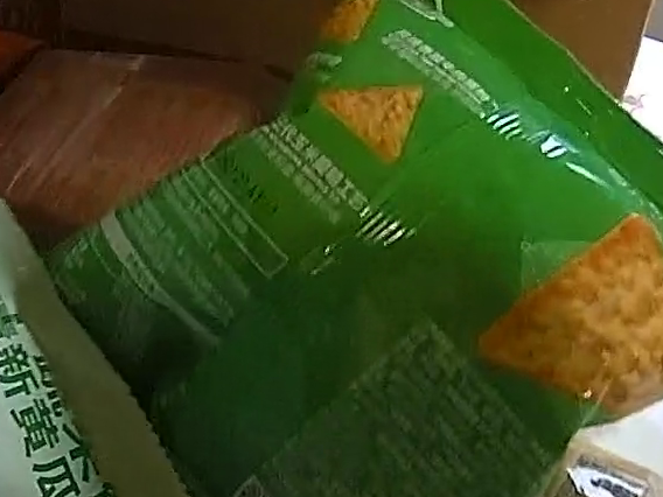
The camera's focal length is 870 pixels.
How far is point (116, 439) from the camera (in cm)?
15.8
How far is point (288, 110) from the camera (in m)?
0.168
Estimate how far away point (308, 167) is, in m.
0.163
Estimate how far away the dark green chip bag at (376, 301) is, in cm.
16.7
